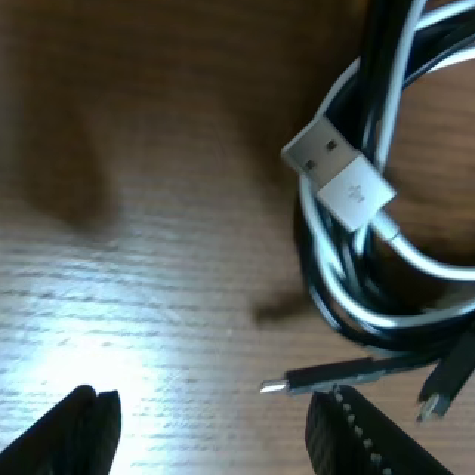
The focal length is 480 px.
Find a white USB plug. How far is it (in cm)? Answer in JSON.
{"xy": [352, 190], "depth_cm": 11.0}
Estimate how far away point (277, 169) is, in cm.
13.0
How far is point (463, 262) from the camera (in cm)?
15.4
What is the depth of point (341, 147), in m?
0.107
